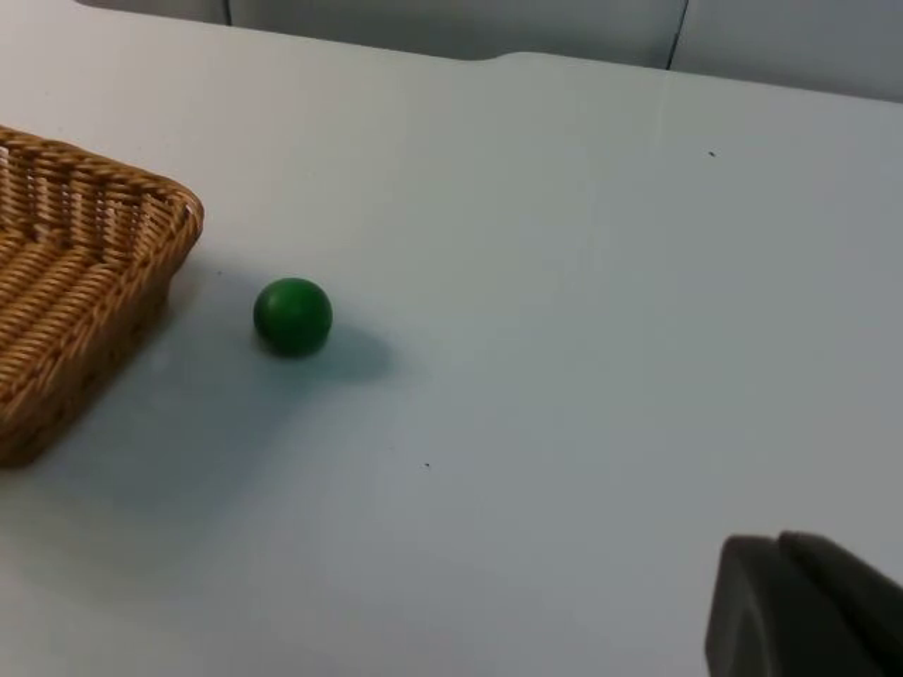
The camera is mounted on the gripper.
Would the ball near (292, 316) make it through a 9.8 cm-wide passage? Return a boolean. true
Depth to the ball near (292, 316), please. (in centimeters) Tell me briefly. The z-distance from the camera to the ball near (292, 316) is 47.9 cm.
